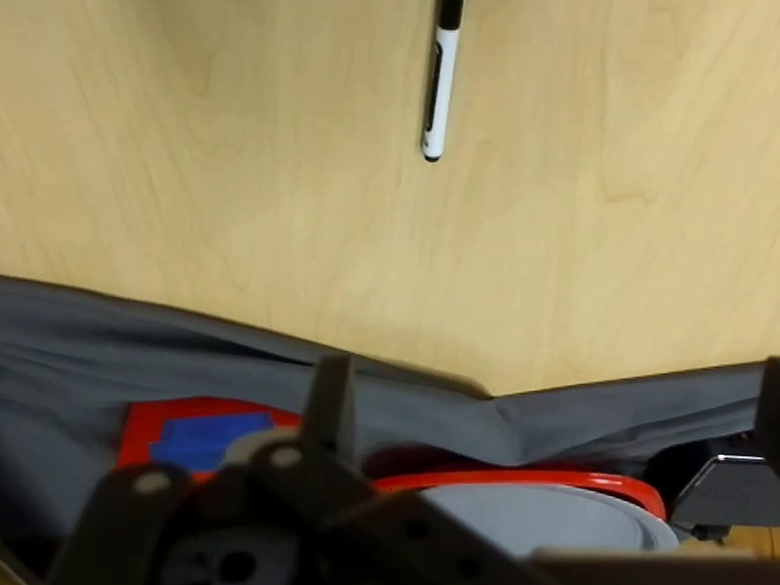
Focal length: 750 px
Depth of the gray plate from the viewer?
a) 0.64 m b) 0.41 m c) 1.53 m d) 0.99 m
a
